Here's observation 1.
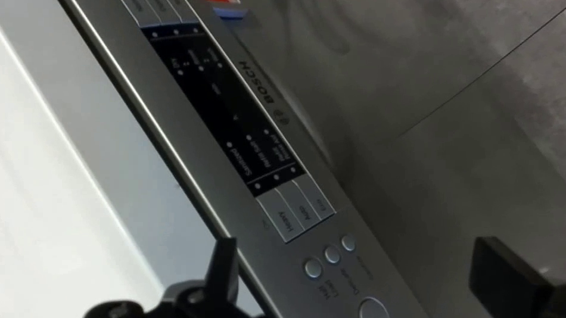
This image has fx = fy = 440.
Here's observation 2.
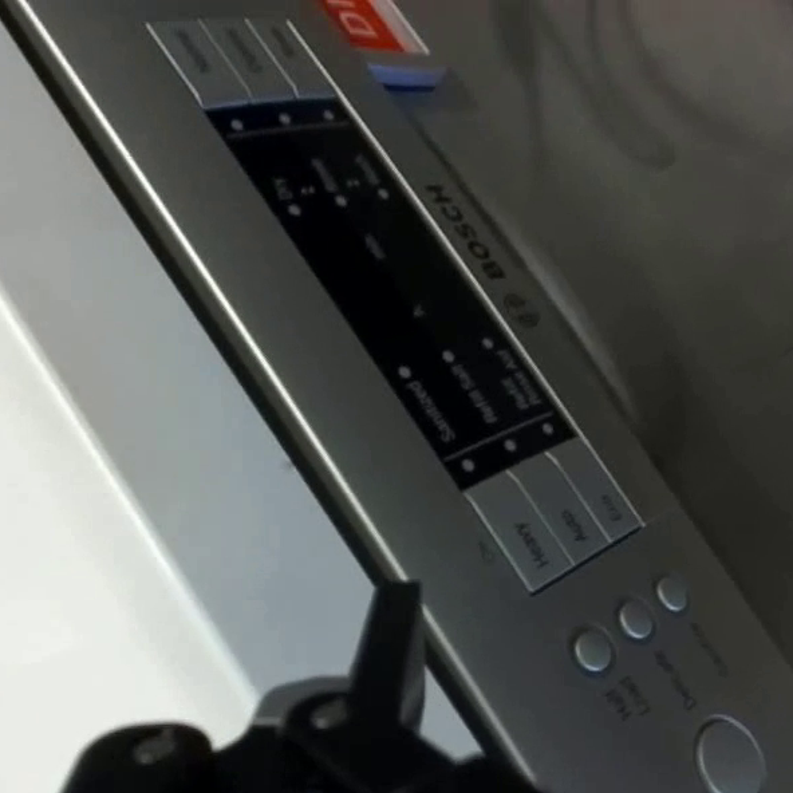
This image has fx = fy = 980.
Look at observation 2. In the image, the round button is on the right.
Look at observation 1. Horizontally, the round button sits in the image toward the right.
